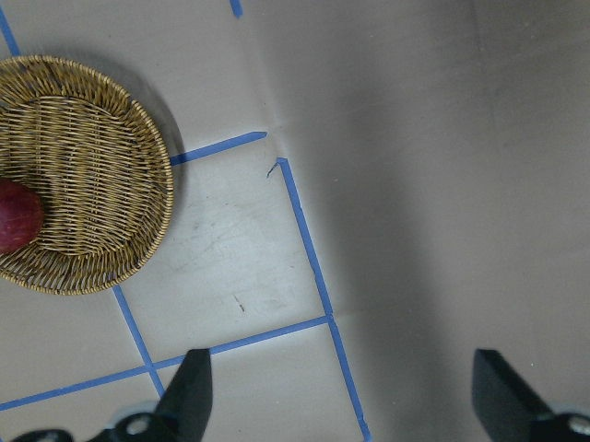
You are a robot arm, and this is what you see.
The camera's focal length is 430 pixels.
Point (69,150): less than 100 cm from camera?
Yes

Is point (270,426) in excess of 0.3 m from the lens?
Yes

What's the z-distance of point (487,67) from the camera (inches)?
18.1 in

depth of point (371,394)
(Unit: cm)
54.6 cm

